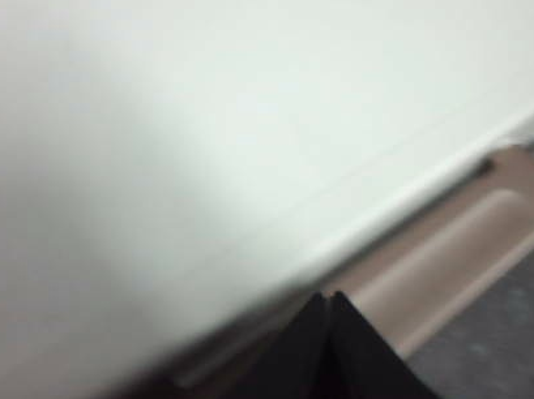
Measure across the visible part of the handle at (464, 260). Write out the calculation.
Actual size ≈ 2.4 cm
Edges: (426, 215), (487, 287)
Apparent size = √((487 - 426)² + (287 - 215)²) = 94 px
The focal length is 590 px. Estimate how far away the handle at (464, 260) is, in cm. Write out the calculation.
Depth = focal length × actual size / apparent size = 590 × 2.4 / 94 = 15.1 cm
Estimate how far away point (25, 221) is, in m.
0.13
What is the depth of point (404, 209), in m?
0.15
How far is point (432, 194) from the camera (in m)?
0.16
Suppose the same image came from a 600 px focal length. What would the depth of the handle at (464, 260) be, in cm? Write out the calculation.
Depth = focal length × actual size / apparent size = 600 × 2.4 / 94 = 15.3 cm
